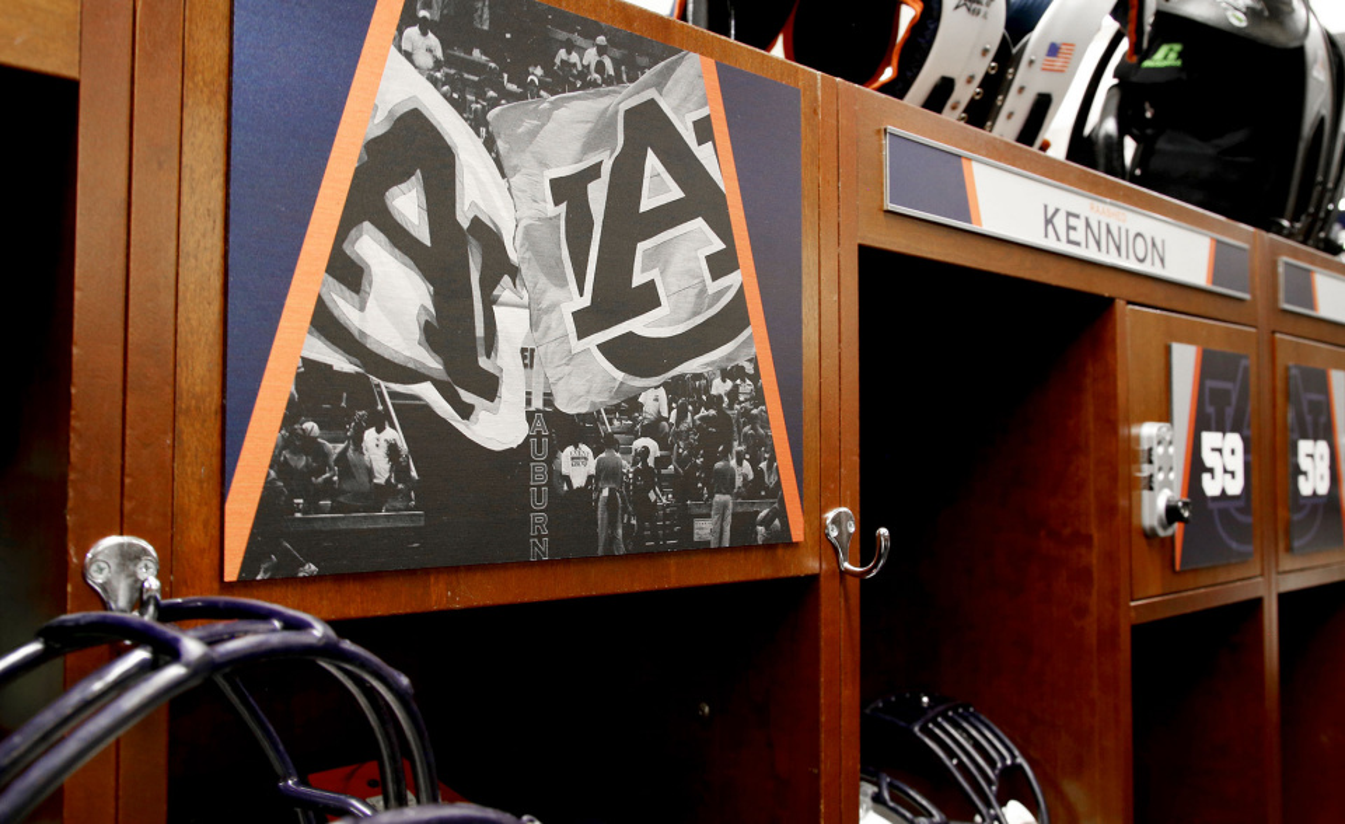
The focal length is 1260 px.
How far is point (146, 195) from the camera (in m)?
0.891
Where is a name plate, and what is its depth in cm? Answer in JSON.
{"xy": [1055, 217], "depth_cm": 146.9}
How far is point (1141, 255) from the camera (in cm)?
161.0
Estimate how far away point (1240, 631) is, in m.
1.885
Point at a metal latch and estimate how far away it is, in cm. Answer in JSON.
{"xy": [1159, 482], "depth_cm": 160.7}
